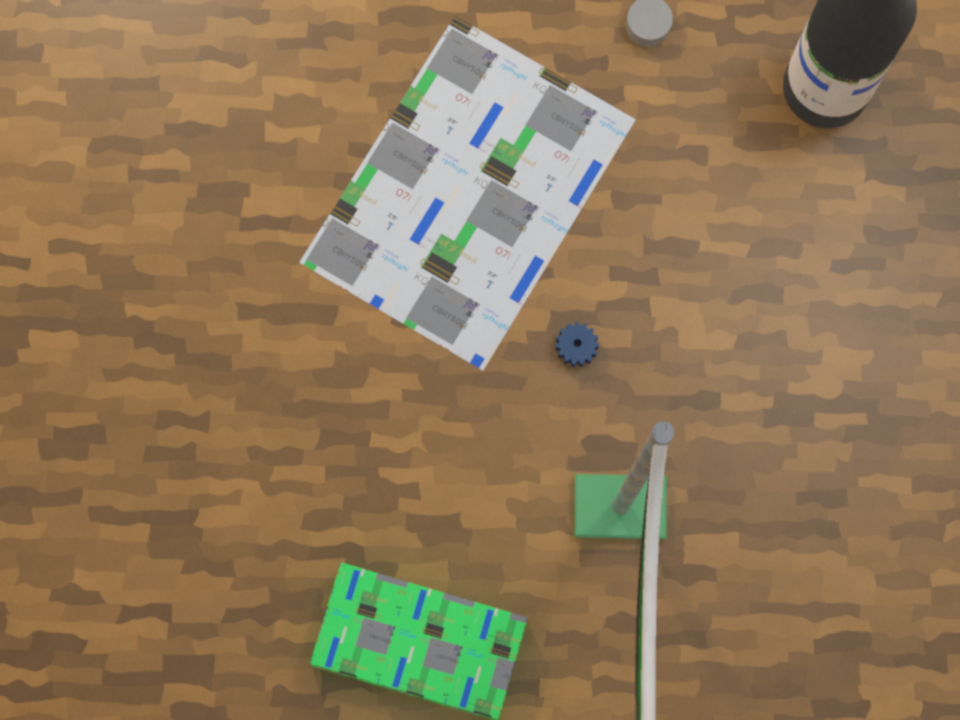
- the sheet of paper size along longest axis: 30 cm.
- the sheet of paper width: 21 cm.
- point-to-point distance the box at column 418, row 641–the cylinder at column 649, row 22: 66 cm.
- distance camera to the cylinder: 229 cm.
